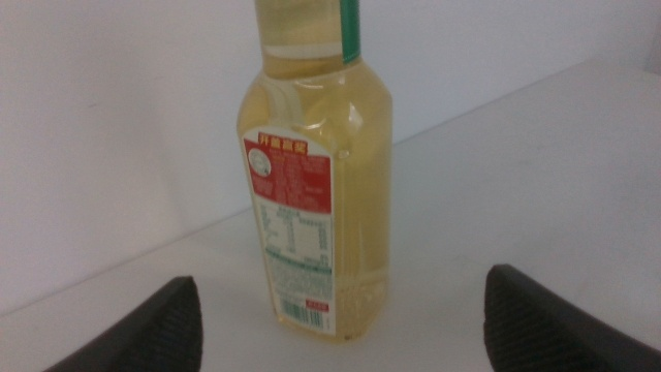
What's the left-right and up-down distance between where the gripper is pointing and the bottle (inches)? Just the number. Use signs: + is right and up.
(-0.4, +1.3)
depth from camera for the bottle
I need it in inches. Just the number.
7.2
